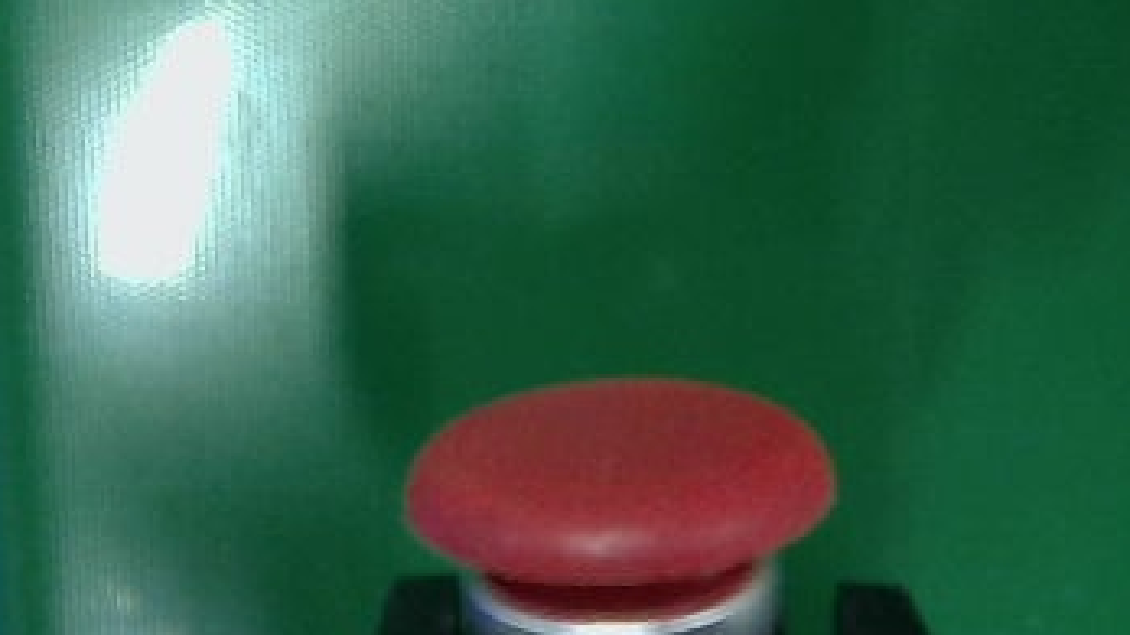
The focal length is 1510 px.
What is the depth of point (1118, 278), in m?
0.188
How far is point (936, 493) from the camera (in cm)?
19.2
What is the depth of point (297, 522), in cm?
19.2
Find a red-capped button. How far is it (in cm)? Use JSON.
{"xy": [643, 480], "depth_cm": 14.9}
